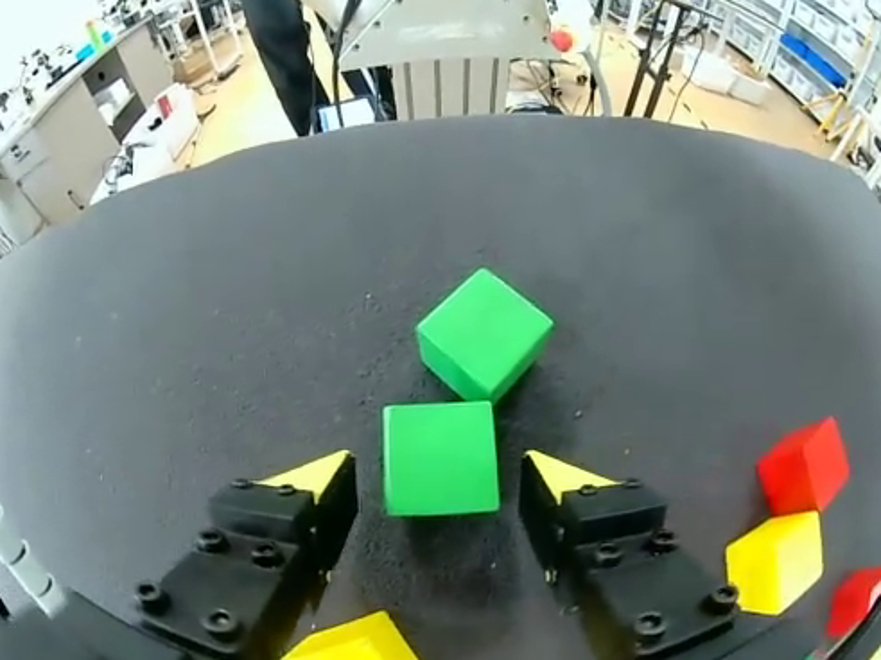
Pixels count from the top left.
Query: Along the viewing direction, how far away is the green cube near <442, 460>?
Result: ~0.093 m
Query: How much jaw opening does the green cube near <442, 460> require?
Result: ~0.029 m
